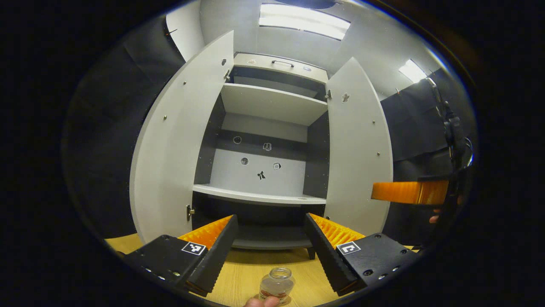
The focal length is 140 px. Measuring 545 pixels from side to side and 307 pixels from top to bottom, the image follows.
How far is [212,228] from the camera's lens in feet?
0.345

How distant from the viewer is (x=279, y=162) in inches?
27.91

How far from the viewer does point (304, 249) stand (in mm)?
534

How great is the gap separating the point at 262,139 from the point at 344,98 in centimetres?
45.7

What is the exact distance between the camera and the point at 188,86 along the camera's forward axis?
217 millimetres

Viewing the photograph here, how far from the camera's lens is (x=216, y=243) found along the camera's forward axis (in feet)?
0.259

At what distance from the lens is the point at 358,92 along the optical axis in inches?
13.59

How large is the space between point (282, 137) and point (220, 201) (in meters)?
0.494

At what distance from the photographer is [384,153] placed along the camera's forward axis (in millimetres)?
248

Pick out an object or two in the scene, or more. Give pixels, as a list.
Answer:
- table (247,273)
- bottle (276,286)

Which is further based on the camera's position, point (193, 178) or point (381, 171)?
point (193, 178)

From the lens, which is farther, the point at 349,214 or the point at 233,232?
the point at 349,214

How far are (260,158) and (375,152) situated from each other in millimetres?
525

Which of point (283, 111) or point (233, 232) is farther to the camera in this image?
point (283, 111)

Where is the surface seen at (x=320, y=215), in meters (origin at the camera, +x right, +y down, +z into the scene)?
(0.170, 0.253, 0.451)

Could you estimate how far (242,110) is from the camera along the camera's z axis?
659mm

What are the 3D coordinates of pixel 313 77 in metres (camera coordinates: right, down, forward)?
(0.190, -0.449, 0.567)

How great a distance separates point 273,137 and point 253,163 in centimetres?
18.6
